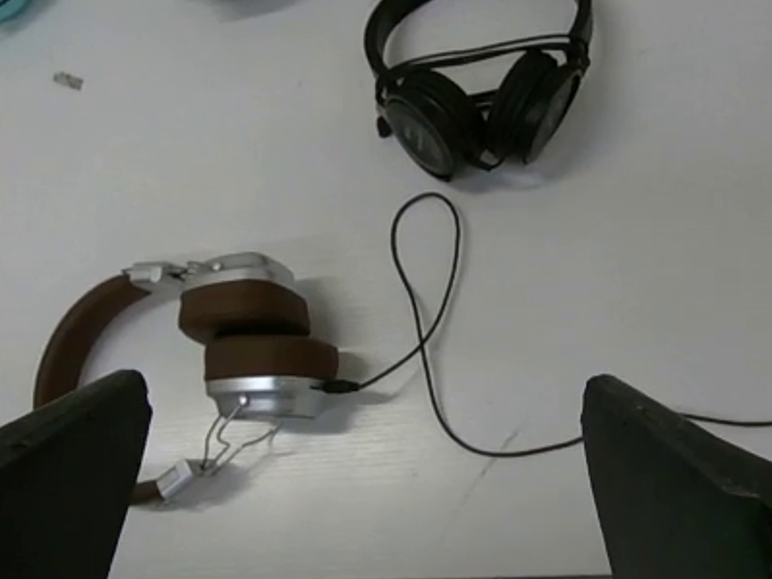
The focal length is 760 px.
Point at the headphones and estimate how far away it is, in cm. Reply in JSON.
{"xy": [447, 128], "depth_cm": 44.9}
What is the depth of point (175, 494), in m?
0.491
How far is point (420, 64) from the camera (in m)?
0.474
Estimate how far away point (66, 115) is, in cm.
60.2
